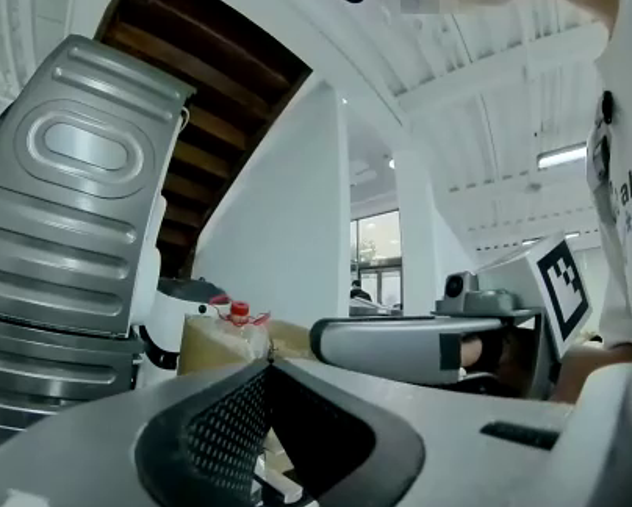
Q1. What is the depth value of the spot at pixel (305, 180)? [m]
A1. Approx. 1.40 m

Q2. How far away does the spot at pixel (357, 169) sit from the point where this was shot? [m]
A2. Approx. 3.35 m

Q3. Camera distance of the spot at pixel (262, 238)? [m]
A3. Approx. 1.56 m

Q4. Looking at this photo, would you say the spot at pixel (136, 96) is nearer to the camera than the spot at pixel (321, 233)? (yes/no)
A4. Yes

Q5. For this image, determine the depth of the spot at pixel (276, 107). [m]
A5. Approx. 1.50 m

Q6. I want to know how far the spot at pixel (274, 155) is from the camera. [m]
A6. Approx. 1.70 m

